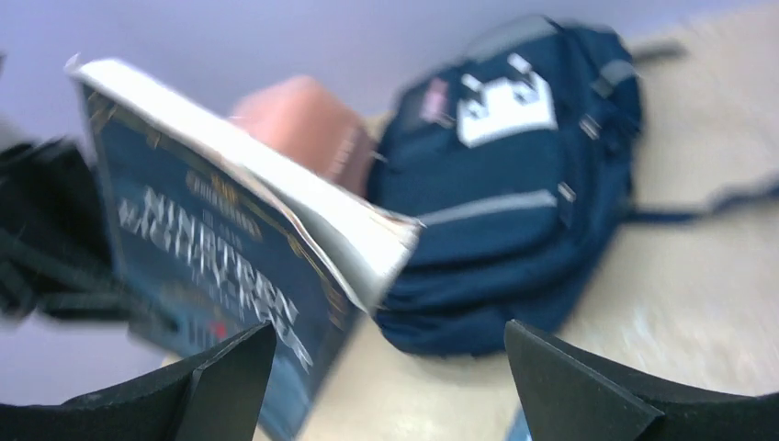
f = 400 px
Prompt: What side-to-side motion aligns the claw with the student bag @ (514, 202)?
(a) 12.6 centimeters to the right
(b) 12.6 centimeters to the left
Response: (a) 12.6 centimeters to the right

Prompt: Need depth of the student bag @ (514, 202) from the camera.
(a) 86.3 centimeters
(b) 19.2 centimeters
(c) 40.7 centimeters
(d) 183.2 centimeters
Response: (c) 40.7 centimeters

